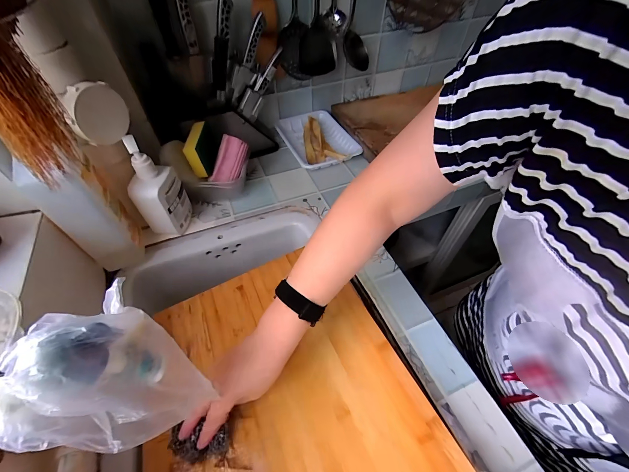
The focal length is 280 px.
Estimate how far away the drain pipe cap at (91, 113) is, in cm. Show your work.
Edges: (65, 109), (128, 109)
Actual size ~ 9.3 cm
Size in the image = 128 - 65 = 63 px
Distance from the camera = focal length * actual size / size in the image = 280 * 9.3 / 63 = 41.3 cm
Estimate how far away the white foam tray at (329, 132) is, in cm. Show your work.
Edges: (275, 124), (362, 152)
Actual size ~ 24.5 cm
Size in the image = sqrt((362 - 275)**2 + (152 - 124)**2) = 91 px
Distance from the camera = focal length * actual size / size in the image = 280 * 24.5 / 91 = 75.4 cm
